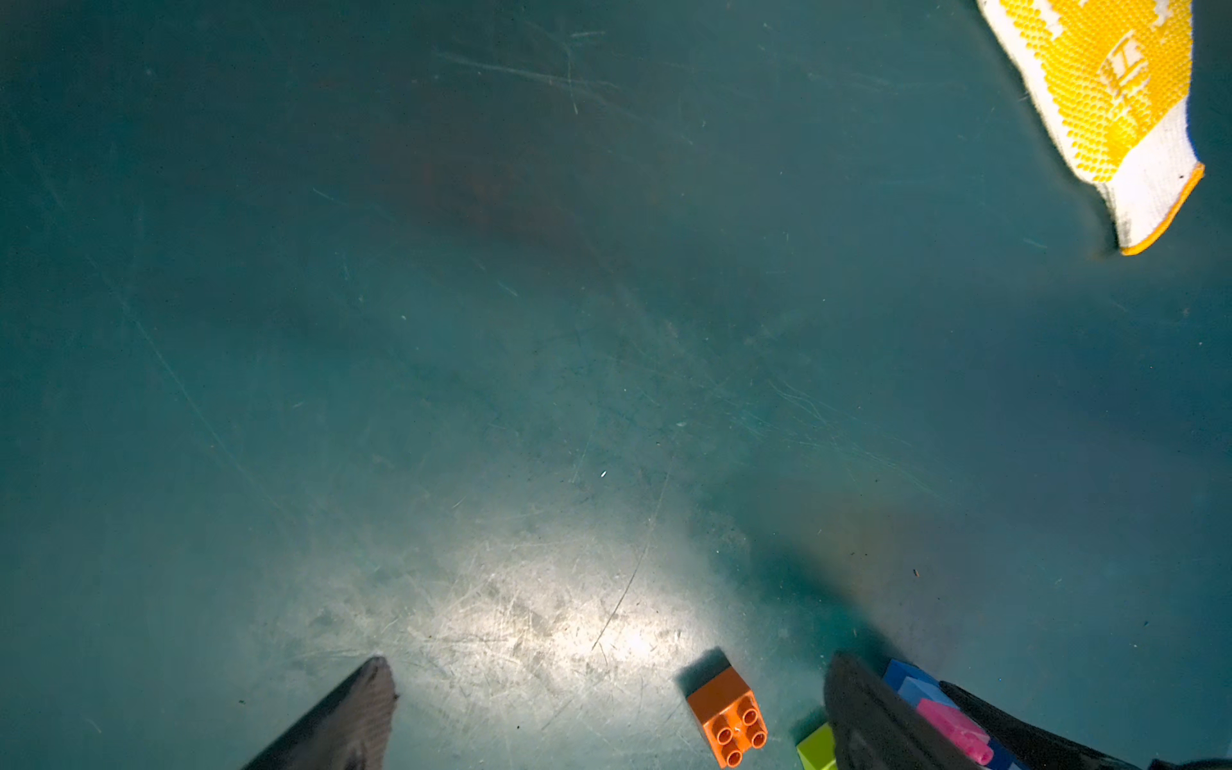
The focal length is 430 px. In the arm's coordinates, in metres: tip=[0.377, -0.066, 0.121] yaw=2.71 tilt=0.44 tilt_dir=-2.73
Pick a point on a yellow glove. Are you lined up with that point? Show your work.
Yellow glove: pixel (1101, 57)
Where the gripper would land: (538, 488)
Error right in the picture ≈ 0.313 m
Error up in the picture ≈ 0.208 m
Picture right, in the arm's axes = (cos(yaw), sin(yaw)) = (cos(2.71), sin(2.71)) = (-0.908, 0.418)
Picture up, in the arm's axes = (-sin(yaw), cos(yaw)) = (-0.418, -0.908)
Move = error right · picture right + error up · picture up = 0.313 · (-0.908, 0.418) + 0.208 · (-0.418, -0.908) = (-0.371, -0.058) m
New position = tip + move = (0.377, -0.066) + (-0.371, -0.058) = (0.006, -0.124) m
Distance to move = √((-0.371)² + (-0.058)²) = 0.376 m
Lined up (within 0.02 m)? 0.376 ≥ 0.02, so no
